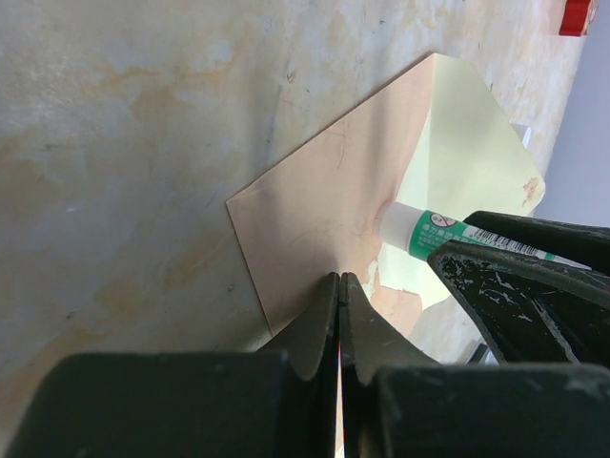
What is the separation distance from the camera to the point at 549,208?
62.1cm

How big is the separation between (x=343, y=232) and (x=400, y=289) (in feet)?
0.263

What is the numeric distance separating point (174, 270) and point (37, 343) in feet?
0.092

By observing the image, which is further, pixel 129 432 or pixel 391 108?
pixel 391 108

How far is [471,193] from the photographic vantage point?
0.660 feet

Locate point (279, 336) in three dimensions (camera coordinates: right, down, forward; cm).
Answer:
(-0.5, 2.4, 9.3)

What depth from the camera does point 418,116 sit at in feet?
0.559

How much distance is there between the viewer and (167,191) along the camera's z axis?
0.087 m

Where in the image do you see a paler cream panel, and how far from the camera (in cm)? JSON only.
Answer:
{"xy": [467, 134], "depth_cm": 18.9}

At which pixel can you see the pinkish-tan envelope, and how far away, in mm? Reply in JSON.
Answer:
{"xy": [319, 199], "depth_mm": 131}

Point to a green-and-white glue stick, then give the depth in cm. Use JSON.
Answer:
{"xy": [424, 232], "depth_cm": 15.1}

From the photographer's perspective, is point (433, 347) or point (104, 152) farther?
point (433, 347)

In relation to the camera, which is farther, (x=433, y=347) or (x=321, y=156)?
(x=433, y=347)

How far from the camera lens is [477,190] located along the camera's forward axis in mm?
201

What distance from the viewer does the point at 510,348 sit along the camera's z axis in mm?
133

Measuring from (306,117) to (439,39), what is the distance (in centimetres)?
8.9

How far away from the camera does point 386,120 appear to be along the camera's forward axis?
14.9 centimetres

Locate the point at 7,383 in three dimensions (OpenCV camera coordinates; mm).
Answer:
(-51, 26, 74)

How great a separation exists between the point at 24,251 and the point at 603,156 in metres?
0.693

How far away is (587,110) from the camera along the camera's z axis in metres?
0.556
